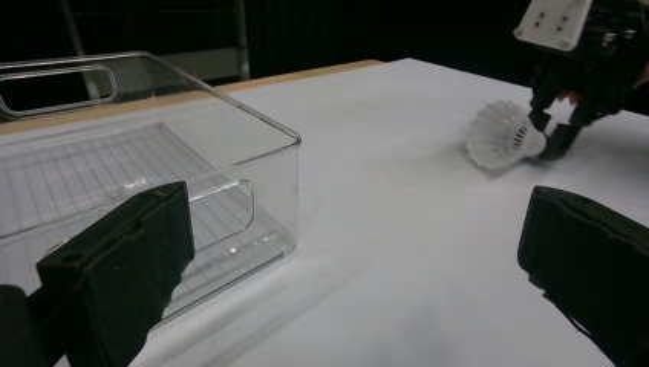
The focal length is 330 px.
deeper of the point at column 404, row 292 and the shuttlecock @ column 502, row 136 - the shuttlecock @ column 502, row 136
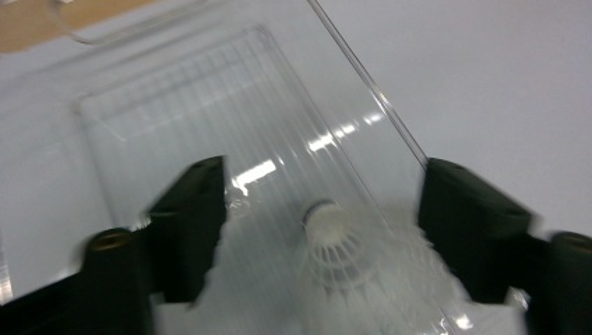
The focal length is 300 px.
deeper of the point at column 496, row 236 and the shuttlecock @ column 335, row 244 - the shuttlecock @ column 335, row 244
